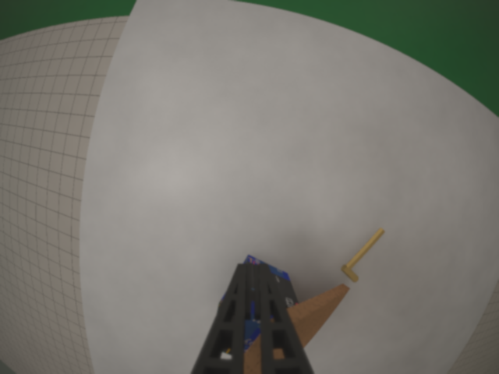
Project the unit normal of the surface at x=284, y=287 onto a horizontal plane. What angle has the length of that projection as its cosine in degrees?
~0 degrees

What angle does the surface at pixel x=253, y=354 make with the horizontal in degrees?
~42 degrees

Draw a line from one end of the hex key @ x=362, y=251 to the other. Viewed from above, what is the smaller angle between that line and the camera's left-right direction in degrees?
~46 degrees

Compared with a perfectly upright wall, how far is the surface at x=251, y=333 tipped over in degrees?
~90 degrees

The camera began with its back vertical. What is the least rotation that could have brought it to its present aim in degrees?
~85 degrees

